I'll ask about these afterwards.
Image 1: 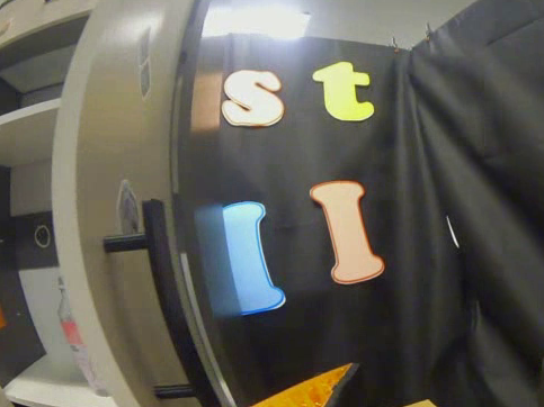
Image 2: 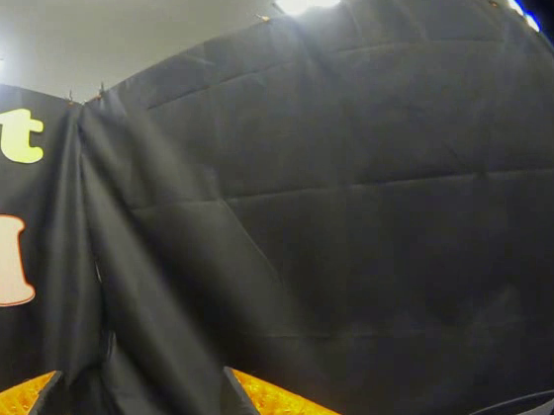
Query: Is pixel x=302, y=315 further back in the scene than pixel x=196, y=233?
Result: Nope.
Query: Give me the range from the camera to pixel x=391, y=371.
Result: Roughly 512 mm from the viewpoint.
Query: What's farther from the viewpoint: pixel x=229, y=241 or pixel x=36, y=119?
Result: Pixel x=36, y=119, I'd say.
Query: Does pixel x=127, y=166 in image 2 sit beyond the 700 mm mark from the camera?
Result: Yep.
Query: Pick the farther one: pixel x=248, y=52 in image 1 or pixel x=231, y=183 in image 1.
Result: Farther: pixel x=248, y=52 in image 1
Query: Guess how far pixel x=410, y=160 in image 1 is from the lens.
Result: About 1058 mm from the camera.
